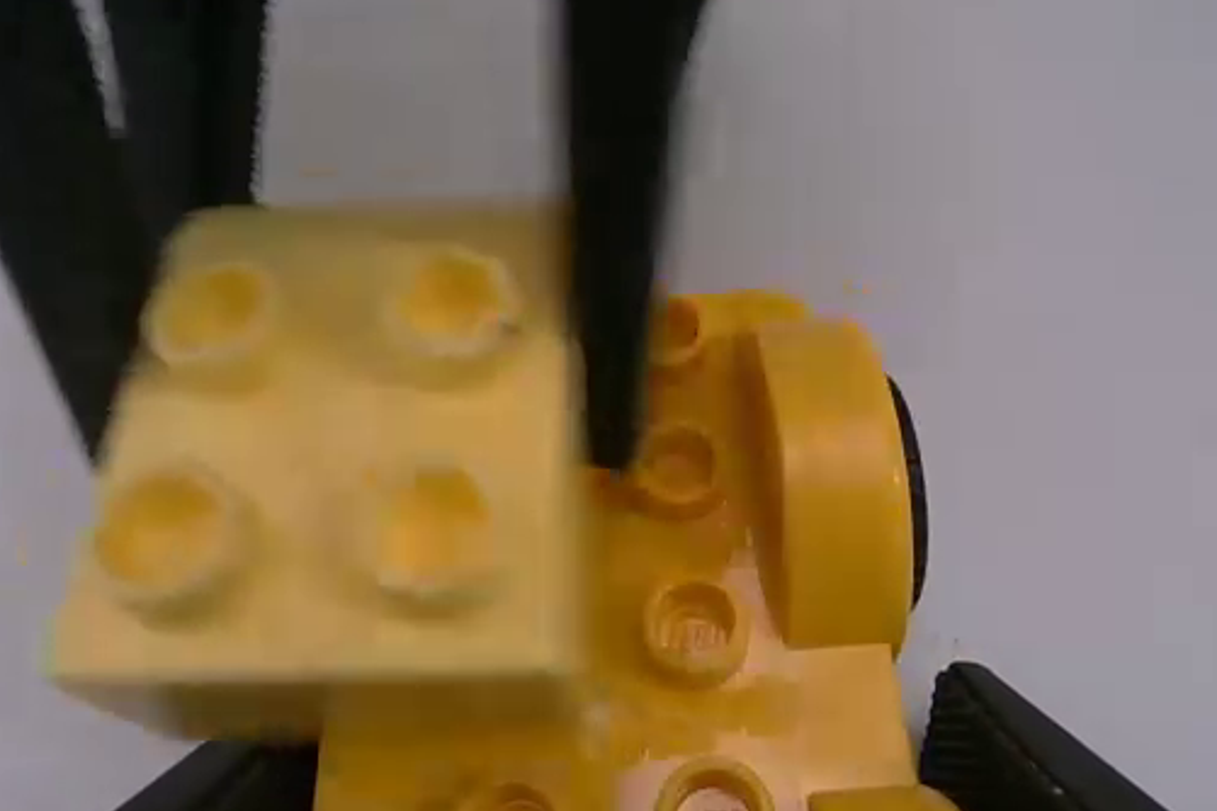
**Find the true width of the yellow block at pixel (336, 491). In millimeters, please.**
~32mm

